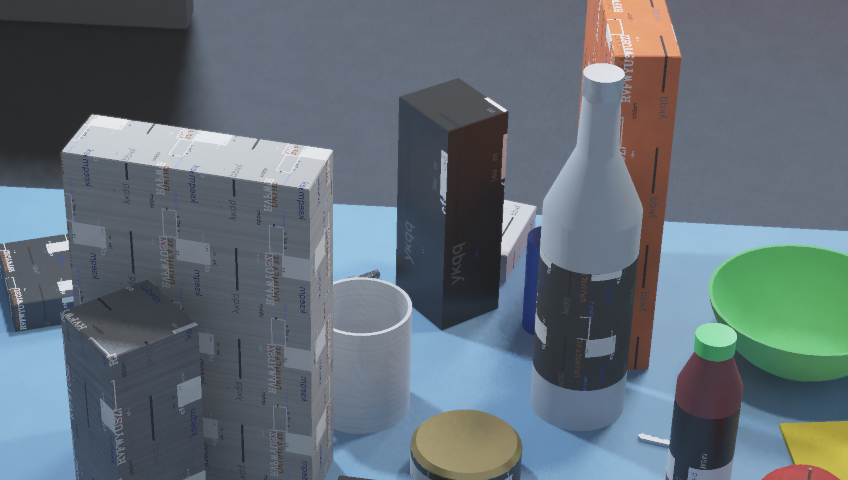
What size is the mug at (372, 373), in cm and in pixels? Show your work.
True span ≈ 12.2 cm
Opposite edges: (372, 278), (372, 432)
Span in pixels = 432 − 278 = 154 px
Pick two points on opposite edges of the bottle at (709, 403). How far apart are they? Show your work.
True span ≈ 4.8 cm
Opposite edges: (674, 399), (740, 407)
Span in pixels = √((740 − 674)² + (407 − 399)²) = 66 px
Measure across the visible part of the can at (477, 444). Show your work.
True span ≈ 8.4 cm
Opposite edges: (410, 444), (521, 444)
Span in pixels = 521 − 410 = 111 px
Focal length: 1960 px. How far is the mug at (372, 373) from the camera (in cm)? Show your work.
Depth = focal length × true span ÷ span in pixels = 1960 × 12.2 ÷ 154 = 155.3 cm
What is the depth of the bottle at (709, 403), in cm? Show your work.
Depth = focal length × true span ÷ span in pixels = 1960 × 4.8 ÷ 66 = 142.5 cm
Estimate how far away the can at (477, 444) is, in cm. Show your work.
Depth = focal length × true span ÷ span in pixels = 1960 × 8.4 ÷ 111 = 148.3 cm
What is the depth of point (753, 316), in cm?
167.9
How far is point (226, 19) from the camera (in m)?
4.120
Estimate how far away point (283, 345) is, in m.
1.403
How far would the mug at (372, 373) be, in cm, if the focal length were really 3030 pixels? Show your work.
Depth = focal length × true span ÷ span in pixels = 3030 × 12.2 ÷ 154 = 240.0 cm
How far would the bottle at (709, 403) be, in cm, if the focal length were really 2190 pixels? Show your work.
Depth = focal length × true span ÷ span in pixels = 2190 × 4.8 ÷ 66 = 159.3 cm
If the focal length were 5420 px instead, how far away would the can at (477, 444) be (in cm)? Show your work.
Depth = focal length × true span ÷ span in pixels = 5420 × 8.4 ÷ 111 = 410.2 cm
